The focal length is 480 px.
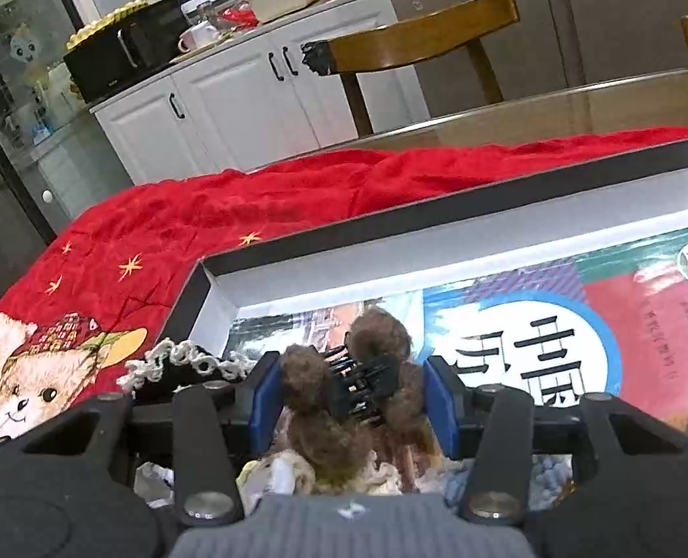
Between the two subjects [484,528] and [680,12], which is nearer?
[484,528]

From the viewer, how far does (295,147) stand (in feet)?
5.975

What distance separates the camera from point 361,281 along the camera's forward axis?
25.3 centimetres

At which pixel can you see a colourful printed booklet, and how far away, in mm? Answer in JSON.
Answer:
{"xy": [686, 315], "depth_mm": 162}

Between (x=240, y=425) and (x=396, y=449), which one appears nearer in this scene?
(x=240, y=425)

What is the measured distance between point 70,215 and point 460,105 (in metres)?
1.658

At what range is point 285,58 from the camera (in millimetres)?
1593

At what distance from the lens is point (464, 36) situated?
84.8cm

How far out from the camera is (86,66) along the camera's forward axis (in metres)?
1.728

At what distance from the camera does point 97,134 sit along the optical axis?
6.619 feet

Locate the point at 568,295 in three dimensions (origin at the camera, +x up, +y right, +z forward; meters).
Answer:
(-0.008, 0.097, 0.197)

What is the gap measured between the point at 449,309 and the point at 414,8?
1.136m

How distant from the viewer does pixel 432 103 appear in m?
1.275

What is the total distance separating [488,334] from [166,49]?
1965mm

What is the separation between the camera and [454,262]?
0.779 feet

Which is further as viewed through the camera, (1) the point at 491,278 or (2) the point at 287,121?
(2) the point at 287,121

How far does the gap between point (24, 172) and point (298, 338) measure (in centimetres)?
198.6

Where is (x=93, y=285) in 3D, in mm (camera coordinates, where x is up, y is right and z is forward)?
(-9, -232, 410)
